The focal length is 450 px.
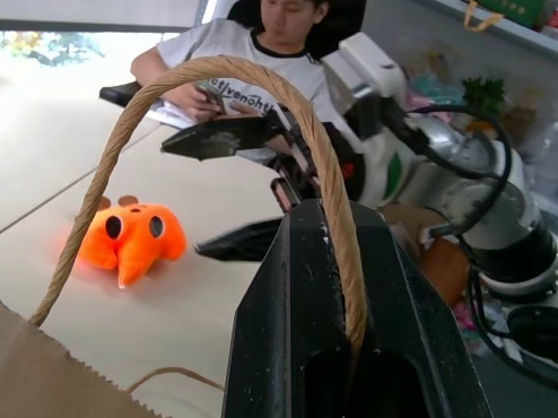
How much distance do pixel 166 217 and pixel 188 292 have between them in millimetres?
72

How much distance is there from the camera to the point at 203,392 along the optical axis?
0.323m

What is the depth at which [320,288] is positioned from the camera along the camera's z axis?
6.4cm

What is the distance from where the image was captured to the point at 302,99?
78 millimetres

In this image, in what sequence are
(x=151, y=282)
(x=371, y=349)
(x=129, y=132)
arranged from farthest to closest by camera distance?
(x=151, y=282), (x=129, y=132), (x=371, y=349)

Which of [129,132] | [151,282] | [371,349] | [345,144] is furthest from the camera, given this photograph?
[151,282]

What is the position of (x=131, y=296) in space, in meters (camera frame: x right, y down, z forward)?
(-0.126, 0.075, 0.384)

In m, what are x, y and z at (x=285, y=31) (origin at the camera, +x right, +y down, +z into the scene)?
(0.015, -0.435, 1.067)

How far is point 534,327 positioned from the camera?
36.3 cm

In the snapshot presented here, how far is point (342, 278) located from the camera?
0.064 meters

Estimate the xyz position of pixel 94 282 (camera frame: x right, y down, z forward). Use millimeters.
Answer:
(-157, 63, 381)

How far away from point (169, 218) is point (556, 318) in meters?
0.339

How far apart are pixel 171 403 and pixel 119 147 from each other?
233 mm

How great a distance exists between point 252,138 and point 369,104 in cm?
7.8

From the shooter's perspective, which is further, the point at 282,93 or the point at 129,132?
the point at 129,132

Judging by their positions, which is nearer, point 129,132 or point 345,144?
point 129,132

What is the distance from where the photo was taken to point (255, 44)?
3.620ft

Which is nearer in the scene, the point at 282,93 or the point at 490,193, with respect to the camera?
the point at 282,93

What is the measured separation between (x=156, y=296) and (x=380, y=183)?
220 millimetres

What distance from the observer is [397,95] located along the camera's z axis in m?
0.275

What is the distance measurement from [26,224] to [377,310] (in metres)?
0.428

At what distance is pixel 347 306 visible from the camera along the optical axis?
0.200 feet

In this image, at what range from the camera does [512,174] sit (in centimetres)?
32.4
